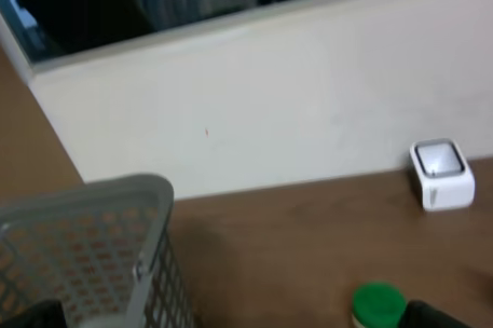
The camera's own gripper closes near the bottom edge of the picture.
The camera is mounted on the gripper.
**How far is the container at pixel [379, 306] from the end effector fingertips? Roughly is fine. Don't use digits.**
forty-one centimetres

